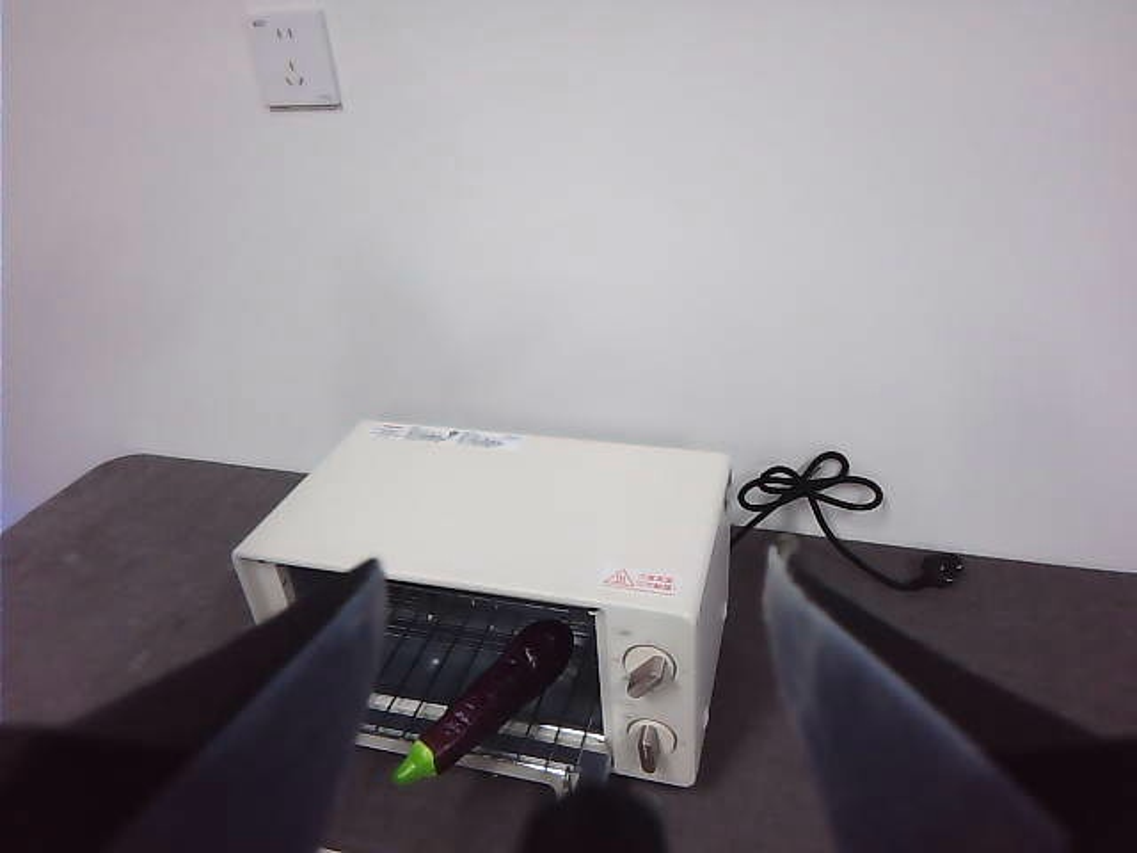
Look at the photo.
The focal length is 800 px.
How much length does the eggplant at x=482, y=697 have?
155 millimeters
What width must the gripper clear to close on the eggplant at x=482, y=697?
38 millimeters
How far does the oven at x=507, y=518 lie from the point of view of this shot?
633 millimeters
